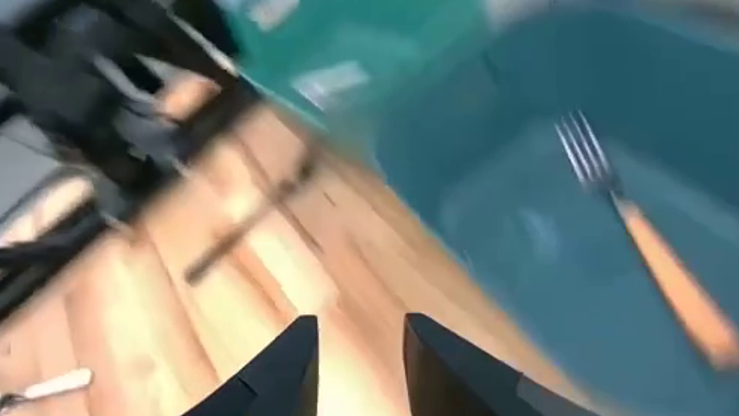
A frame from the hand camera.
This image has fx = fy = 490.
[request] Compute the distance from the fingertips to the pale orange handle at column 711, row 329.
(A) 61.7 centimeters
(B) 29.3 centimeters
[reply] B
